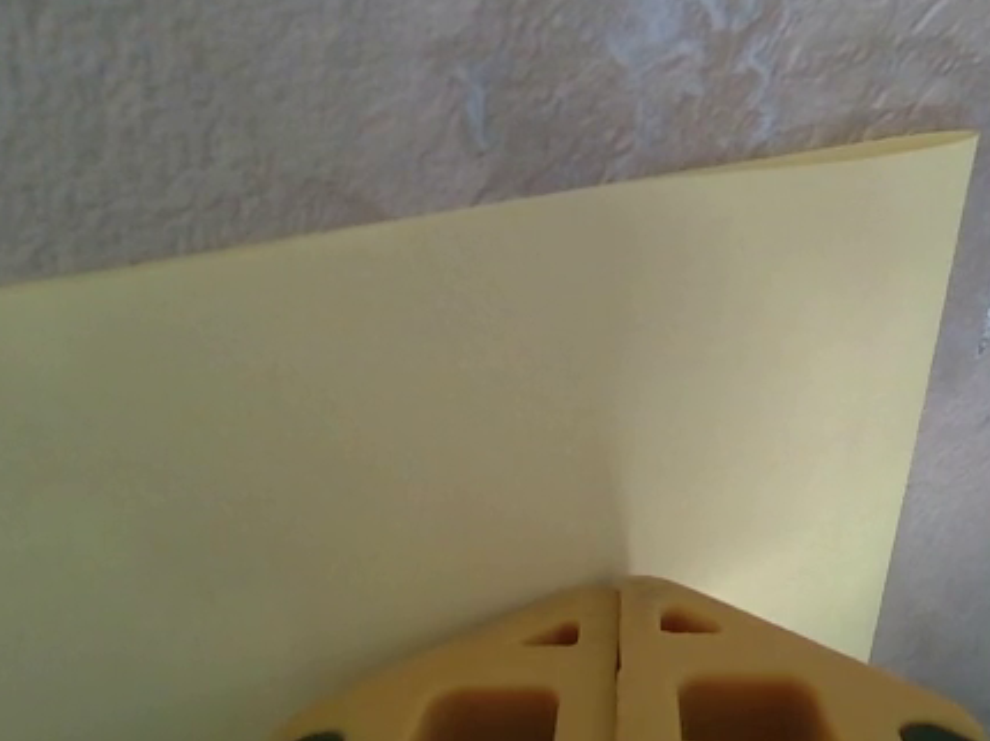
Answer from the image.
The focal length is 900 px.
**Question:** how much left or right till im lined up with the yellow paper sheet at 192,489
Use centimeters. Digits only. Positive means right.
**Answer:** -3.0

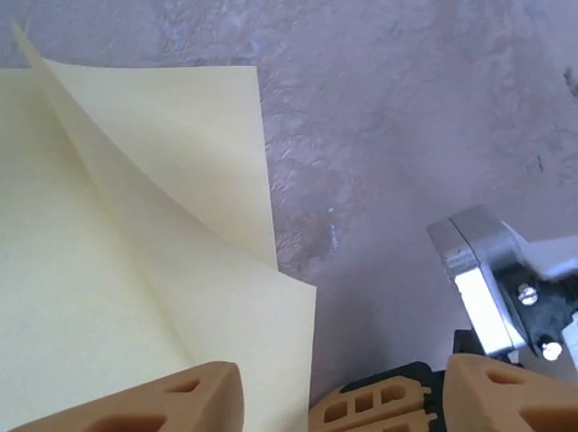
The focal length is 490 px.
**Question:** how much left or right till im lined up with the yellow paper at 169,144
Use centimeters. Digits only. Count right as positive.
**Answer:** -5.3

